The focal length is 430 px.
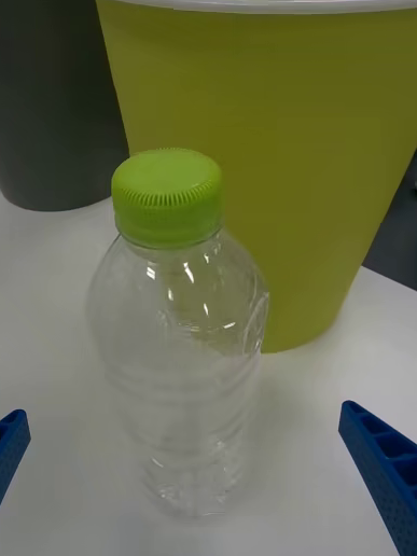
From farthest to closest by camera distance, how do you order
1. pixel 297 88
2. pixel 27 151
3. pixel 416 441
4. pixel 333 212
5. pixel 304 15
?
pixel 27 151
pixel 416 441
pixel 333 212
pixel 297 88
pixel 304 15

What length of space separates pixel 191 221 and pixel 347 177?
0.132 meters

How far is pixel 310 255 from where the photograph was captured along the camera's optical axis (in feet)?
0.836

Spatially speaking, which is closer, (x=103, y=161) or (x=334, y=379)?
(x=334, y=379)

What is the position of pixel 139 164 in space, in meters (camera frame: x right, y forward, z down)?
(-0.019, 0.118, -0.031)

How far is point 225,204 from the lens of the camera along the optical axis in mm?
229

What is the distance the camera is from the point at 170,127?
0.211 metres

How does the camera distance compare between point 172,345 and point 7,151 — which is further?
point 7,151

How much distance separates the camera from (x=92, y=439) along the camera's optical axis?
0.274m

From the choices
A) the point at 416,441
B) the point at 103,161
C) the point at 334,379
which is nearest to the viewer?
the point at 416,441

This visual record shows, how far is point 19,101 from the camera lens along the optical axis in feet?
1.239

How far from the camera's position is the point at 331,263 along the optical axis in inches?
10.51

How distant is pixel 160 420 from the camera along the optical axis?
0.157 m

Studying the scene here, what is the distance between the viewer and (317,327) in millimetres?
324

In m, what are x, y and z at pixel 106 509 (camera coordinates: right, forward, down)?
(-0.061, 0.242, 0.137)

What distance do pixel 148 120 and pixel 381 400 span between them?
0.238 m

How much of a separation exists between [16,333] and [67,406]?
0.291 feet

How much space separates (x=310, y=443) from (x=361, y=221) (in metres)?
0.143

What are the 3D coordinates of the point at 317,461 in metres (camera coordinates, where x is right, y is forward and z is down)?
(0.068, 0.265, 0.116)

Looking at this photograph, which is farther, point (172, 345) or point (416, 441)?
point (416, 441)

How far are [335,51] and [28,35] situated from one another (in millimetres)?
284

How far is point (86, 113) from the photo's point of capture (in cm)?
40.9

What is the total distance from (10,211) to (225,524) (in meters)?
0.396
